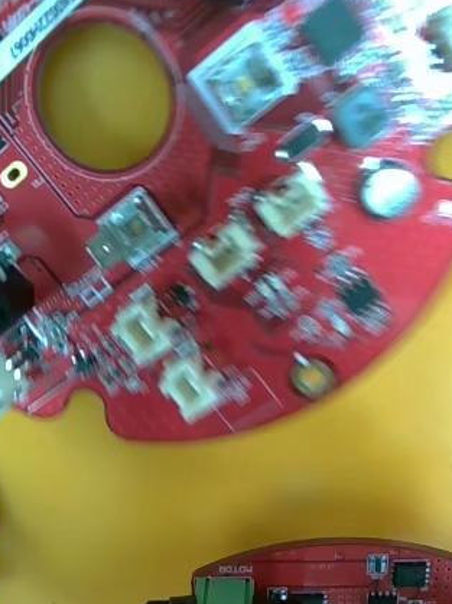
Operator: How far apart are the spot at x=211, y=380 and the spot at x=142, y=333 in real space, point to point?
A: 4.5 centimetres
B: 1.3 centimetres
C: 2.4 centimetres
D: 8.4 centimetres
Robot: B
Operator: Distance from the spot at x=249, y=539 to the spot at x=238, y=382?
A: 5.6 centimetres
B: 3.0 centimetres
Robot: A
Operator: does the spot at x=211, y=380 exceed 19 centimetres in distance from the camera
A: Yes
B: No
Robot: B
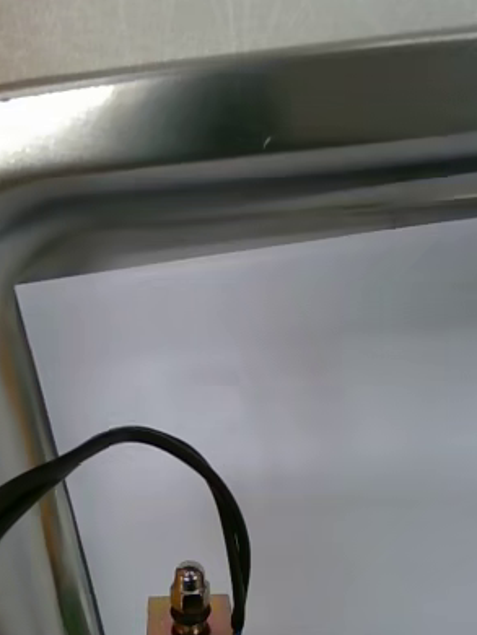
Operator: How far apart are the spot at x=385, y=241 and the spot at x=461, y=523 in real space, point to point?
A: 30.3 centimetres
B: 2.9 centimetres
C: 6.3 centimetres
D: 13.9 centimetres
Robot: C
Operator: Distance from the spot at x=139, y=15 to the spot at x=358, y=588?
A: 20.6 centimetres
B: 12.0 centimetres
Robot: B
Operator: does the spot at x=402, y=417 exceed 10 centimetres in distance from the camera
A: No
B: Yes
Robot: B
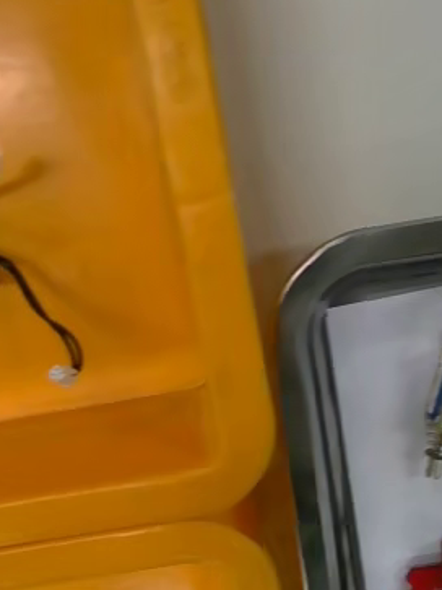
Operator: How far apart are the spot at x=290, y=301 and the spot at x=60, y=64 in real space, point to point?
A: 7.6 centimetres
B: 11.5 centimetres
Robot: B
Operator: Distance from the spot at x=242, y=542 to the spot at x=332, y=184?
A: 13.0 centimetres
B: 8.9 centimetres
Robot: A
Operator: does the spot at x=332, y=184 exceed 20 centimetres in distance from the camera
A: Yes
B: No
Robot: A
